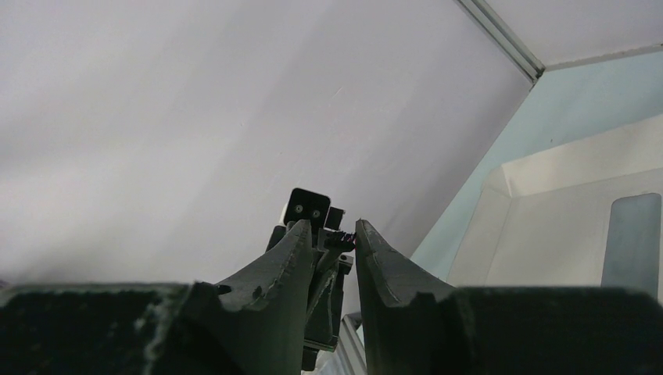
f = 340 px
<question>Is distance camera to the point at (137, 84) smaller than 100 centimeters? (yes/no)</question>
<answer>yes</answer>
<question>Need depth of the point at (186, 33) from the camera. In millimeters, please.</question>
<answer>approximately 622 millimeters</answer>
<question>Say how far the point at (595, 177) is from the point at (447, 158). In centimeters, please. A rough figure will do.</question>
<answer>approximately 36 centimeters</answer>
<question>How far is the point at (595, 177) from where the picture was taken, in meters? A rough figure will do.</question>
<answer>approximately 0.44 meters</answer>
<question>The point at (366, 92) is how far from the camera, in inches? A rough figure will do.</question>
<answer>approximately 28 inches</answer>
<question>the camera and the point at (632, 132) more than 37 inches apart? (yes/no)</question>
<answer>no</answer>
